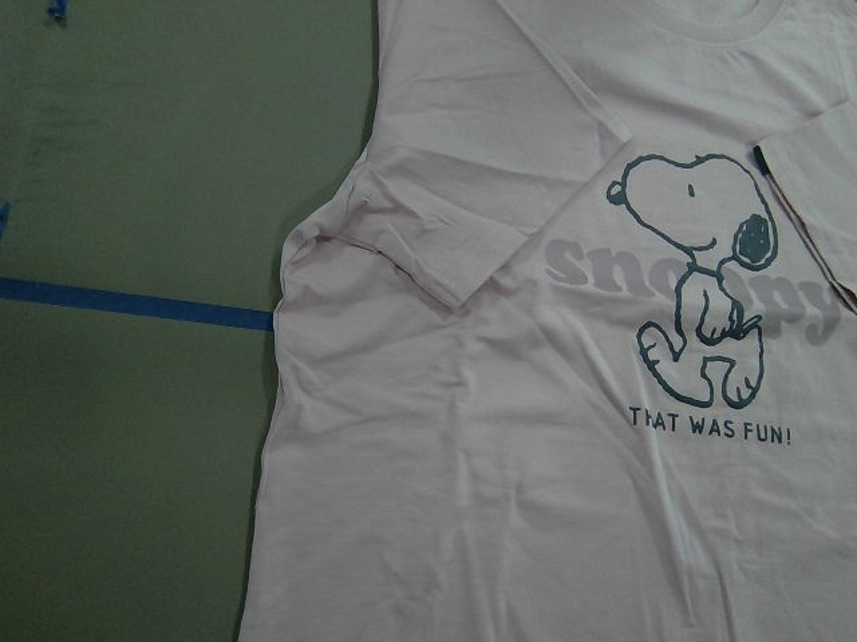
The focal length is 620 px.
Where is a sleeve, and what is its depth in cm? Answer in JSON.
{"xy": [489, 133], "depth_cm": 37.6}
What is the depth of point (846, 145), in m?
0.441
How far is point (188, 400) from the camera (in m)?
0.300
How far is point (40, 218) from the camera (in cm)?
30.4
